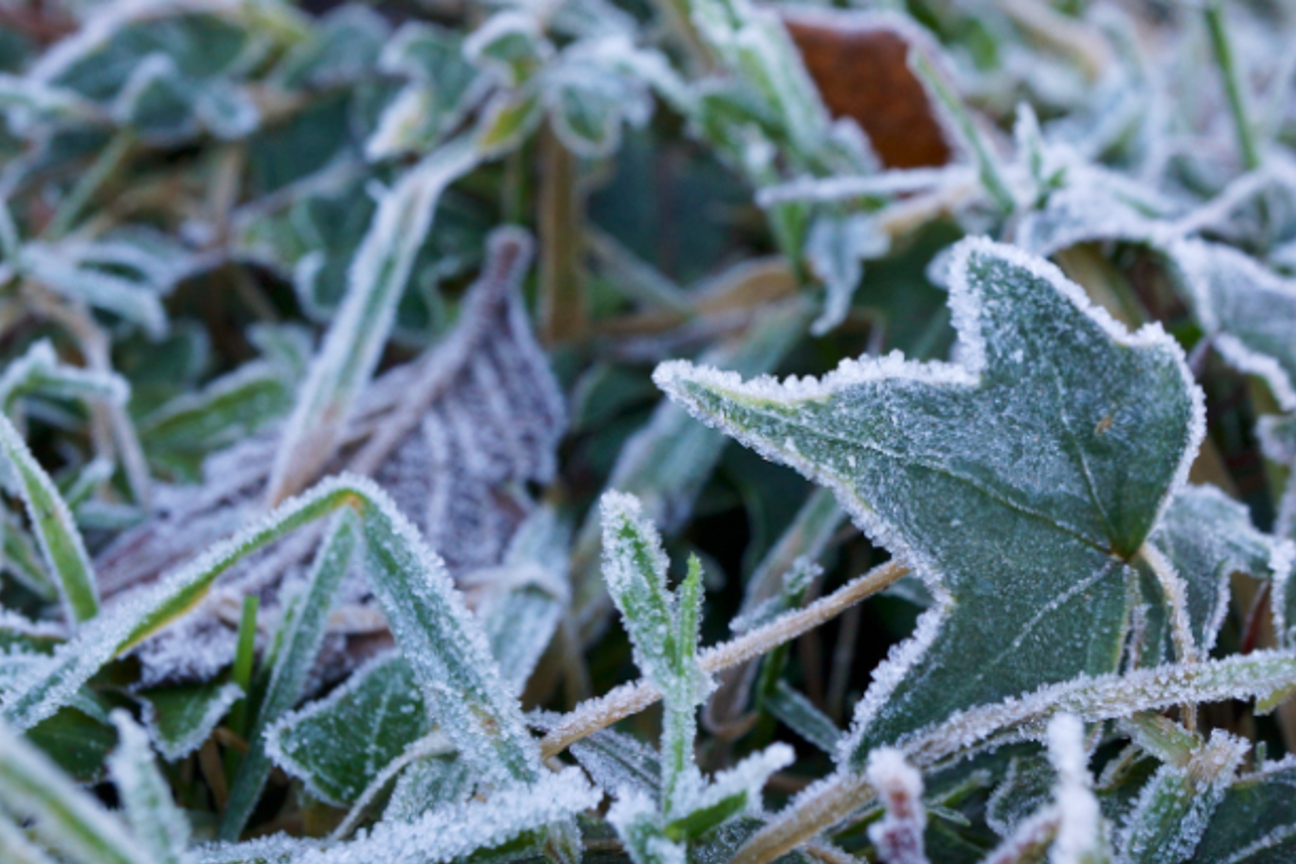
Q: Compare the depth of the plant stem located at (718, 659) and the brown dead leaf located at (871, 83). Which is farther?
A: the brown dead leaf
Q: Could you tell me how far apart the plant stem located at (718, 659) and the brown dead leaf located at (871, 83) really are?
A: 8.9 cm
Q: Jaw opening for the plant stem located at (718, 659)?
A: 0.2 cm
